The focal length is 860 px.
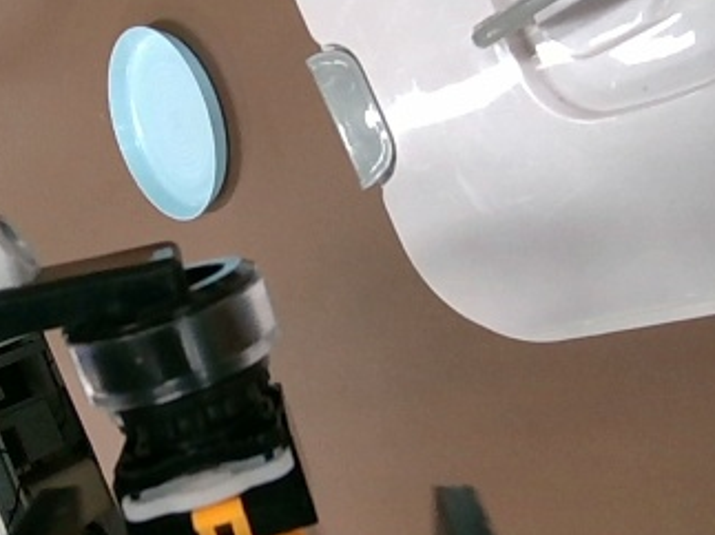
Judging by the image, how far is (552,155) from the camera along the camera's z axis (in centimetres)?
31.3

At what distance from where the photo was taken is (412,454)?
0.703 metres

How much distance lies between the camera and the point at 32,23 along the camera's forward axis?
97.0cm

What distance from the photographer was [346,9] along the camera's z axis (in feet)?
1.181

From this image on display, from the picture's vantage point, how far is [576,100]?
11.72 inches

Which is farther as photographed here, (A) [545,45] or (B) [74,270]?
(A) [545,45]

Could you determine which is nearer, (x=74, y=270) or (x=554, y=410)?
(x=74, y=270)

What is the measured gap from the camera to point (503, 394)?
60.1 centimetres

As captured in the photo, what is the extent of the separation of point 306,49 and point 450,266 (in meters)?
0.315

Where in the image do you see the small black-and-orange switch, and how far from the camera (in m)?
[226, 527], 0.192 m

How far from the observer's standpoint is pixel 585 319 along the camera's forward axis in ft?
1.084

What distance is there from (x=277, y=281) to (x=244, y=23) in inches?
9.00

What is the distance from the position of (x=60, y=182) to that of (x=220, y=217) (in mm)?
362

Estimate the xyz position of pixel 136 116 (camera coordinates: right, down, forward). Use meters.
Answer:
(-0.220, -0.151, 0.832)

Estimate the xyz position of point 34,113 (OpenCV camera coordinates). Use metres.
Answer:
(-0.409, -0.194, 1.051)

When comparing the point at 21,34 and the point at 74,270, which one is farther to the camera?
the point at 21,34

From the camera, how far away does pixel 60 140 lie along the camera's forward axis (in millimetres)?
1020

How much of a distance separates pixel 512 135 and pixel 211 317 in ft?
0.564
